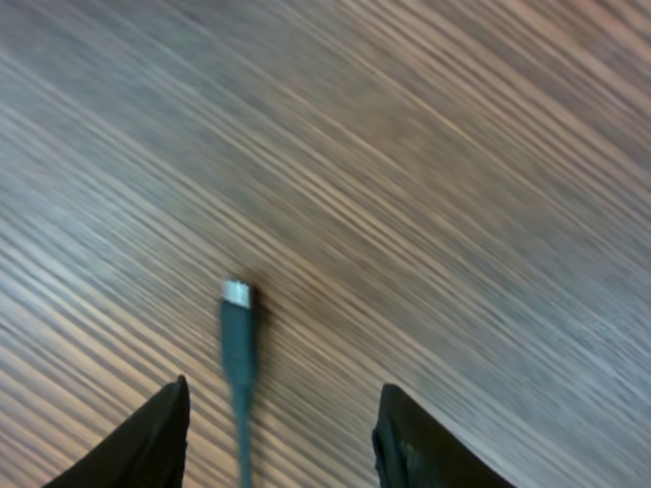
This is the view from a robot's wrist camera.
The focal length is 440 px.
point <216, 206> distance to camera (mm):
115
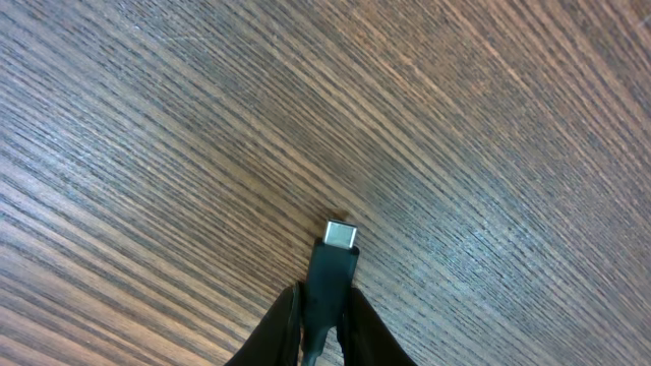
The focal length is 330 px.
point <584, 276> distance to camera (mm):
100
